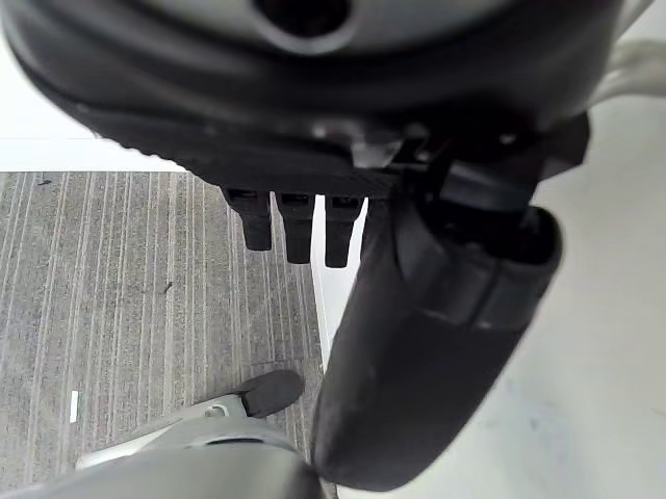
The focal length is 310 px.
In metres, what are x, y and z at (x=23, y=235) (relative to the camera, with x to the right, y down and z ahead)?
(-0.669, -0.057, 0.637)

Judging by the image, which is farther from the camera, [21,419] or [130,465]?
[21,419]

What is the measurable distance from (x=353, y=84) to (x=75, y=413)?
2.517 ft

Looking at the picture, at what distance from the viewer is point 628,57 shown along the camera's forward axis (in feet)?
0.342

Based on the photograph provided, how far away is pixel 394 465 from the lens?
3.49 inches

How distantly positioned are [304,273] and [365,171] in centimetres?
65.6

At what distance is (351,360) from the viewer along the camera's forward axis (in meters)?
0.077

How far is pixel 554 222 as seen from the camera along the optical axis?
6.1 cm

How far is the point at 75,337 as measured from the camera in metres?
0.597

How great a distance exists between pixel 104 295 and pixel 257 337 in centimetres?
31.6

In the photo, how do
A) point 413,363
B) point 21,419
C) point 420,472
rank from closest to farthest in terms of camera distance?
point 413,363 → point 420,472 → point 21,419

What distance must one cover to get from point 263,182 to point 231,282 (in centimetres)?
64.2

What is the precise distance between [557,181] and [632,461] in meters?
0.101

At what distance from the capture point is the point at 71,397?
1.850ft

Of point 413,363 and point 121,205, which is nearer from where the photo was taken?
point 413,363

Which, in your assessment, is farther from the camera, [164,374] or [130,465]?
[164,374]

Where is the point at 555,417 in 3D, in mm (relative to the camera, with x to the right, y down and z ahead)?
(84, 63, 128)

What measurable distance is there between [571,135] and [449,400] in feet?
0.205

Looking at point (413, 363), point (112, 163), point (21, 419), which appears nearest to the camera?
point (413, 363)

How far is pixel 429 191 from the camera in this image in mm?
55

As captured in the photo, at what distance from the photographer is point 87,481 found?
0.101 meters

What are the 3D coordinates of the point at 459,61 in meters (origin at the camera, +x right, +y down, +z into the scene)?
(0.016, -0.028, 0.044)

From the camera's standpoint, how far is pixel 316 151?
5.8 centimetres
